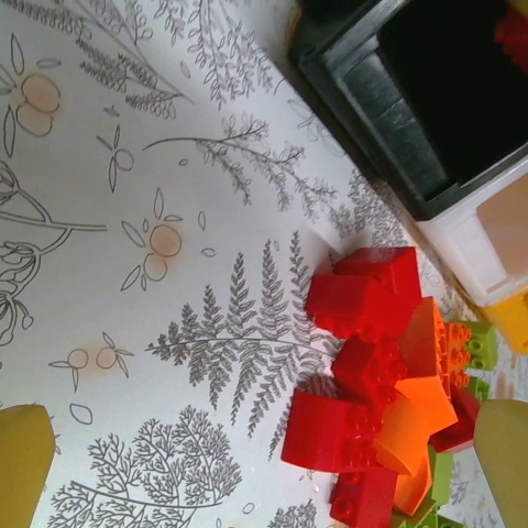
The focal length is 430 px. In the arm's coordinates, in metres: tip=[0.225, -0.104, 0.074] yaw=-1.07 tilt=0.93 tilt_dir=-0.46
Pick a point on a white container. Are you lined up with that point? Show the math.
White container: pixel (521, 220)
Going straight down, the gripper lands at: (118, 377)
Offset right in the image ~ 0.298 m
Offset up in the image ~ 0.071 m
Image right, in the arm's axes = (cos(yaw), sin(yaw)) = (cos(-1.07), sin(-1.07)) = (0.480, -0.877)
Image up, in the arm's axes = (-sin(yaw), cos(yaw)) = (0.877, 0.480)
Move = offset right * image right + offset up * image up = 0.298 * (0.480, -0.877) + 0.071 * (0.877, 0.480) = (0.205, -0.227) m
Target = tip + move = (0.225, -0.104) + (0.205, -0.227) = (0.430, -0.331) m
Length of the move = sqrt(0.205**2 + (-0.227)**2) = 0.306 m
Lined up (within 0.02 m)? 0.306 >= 0.02, so no
